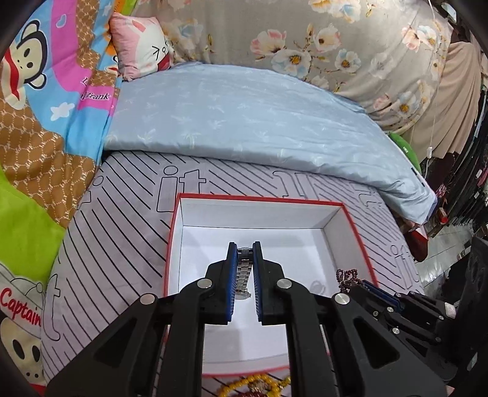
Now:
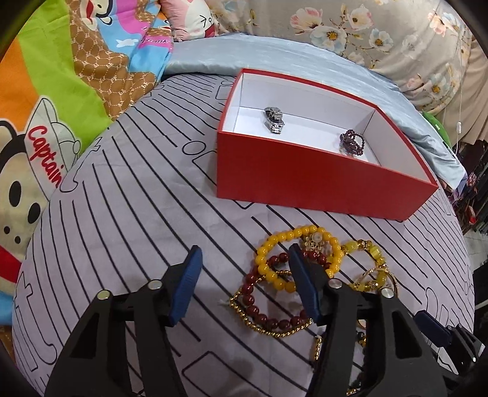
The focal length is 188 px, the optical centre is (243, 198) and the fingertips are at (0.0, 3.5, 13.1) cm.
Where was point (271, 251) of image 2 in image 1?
[226, 394]
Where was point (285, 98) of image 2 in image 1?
[233, 214]
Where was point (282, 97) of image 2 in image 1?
[229, 214]
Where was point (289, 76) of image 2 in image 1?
[235, 195]
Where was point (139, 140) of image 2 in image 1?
[92, 291]
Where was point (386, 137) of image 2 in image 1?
[344, 238]
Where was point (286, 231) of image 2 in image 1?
[236, 381]
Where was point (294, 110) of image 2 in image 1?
[244, 223]
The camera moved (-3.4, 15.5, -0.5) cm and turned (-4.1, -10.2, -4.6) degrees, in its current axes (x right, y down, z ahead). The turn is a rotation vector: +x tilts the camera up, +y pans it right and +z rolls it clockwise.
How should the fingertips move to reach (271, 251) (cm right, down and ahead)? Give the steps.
Same point in image 1: (226, 394)
Lens distortion: too large to triangulate
Estimated depth ≈ 13.6 cm
Right of the camera ≈ 2.0 cm
Down from the camera ≈ 4.0 cm
Offset = (right, down, depth) - fingertips = (2.0, 4.0, 13.6) - (0.0, 3.5, 13.1) = (2.0, 0.5, 0.5) cm
Between the fingers? maybe
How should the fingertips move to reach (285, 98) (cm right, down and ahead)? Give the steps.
Same point in image 1: (233, 214)
Lens distortion: too large to triangulate
Estimated depth ≈ 24.7 cm
Right of the camera ≈ 6.2 cm
Down from the camera ≈ -14.9 cm
Offset = (right, down, depth) - fingertips = (6.2, -14.9, 24.7) - (0.0, 3.5, 13.1) = (6.2, -18.4, 11.6) cm
Between the fingers? no
